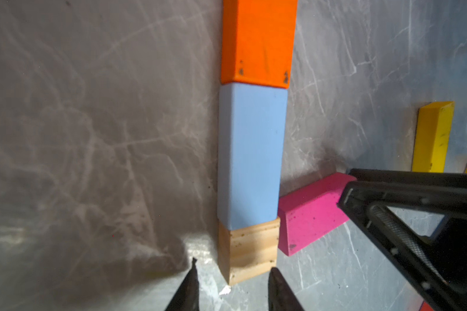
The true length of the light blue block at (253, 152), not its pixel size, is 5.9 centimetres.
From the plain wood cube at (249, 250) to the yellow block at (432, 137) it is 19.4 centimetres.
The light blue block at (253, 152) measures 3.0 centimetres across.
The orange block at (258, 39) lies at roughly 7.8 centimetres from the camera.
